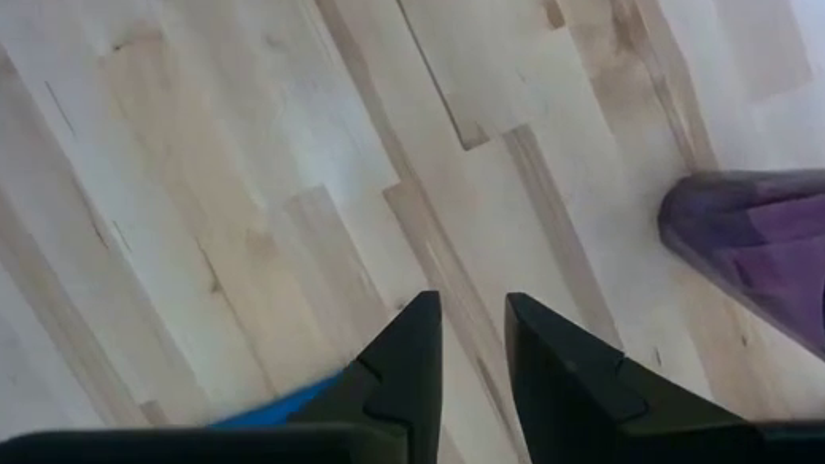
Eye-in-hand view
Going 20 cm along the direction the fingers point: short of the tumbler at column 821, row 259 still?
nope

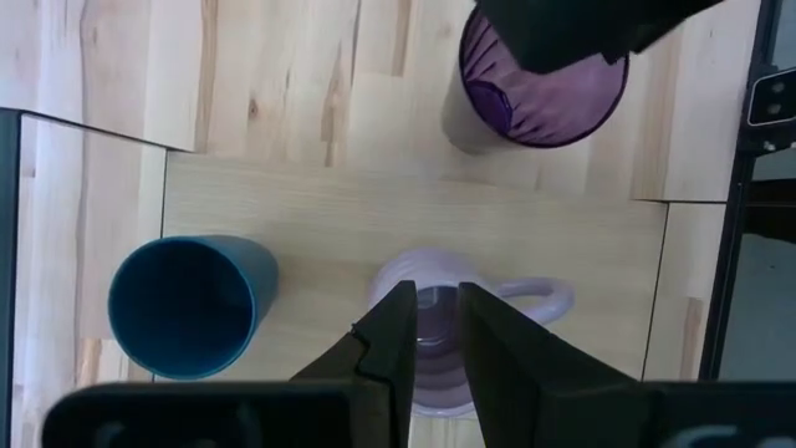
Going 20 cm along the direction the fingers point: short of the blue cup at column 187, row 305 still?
nope

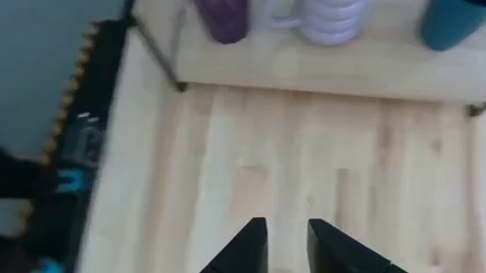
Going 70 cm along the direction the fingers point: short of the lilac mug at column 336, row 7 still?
nope

